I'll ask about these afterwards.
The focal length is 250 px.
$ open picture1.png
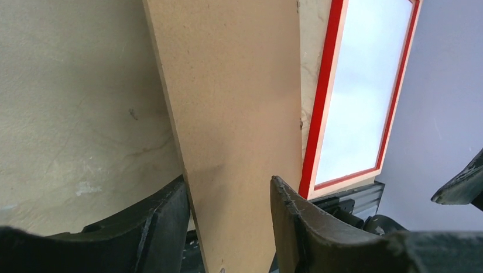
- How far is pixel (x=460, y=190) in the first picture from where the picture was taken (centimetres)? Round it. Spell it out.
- nineteen centimetres
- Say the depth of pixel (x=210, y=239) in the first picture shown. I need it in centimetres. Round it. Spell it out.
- fifteen centimetres
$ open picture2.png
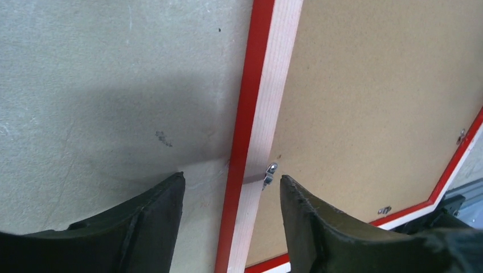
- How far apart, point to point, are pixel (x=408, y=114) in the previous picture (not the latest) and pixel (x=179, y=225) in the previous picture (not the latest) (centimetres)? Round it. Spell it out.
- seventy-nine centimetres
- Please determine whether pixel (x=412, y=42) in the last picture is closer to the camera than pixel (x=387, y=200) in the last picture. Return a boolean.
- true
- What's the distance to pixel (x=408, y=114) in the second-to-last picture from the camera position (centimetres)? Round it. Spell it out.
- seventy-one centimetres
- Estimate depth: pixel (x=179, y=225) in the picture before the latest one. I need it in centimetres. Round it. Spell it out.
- eleven centimetres
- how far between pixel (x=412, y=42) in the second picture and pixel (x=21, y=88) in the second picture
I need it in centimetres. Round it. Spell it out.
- twenty-four centimetres
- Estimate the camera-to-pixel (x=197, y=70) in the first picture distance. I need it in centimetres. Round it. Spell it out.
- thirteen centimetres
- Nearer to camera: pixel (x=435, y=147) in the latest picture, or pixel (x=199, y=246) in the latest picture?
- pixel (x=199, y=246) in the latest picture
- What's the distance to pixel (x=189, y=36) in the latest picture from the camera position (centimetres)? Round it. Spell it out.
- twelve centimetres
